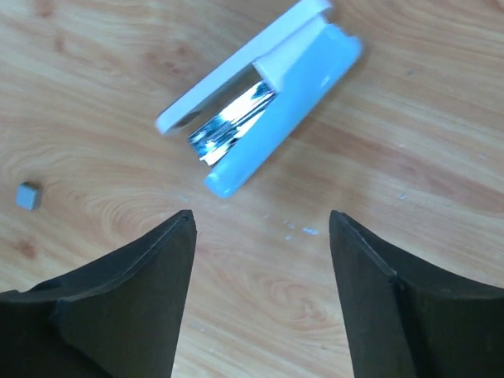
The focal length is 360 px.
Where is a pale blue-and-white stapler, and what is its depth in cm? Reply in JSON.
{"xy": [300, 55], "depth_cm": 16.4}
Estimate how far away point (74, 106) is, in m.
0.218
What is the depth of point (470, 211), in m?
0.188
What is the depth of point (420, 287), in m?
0.069
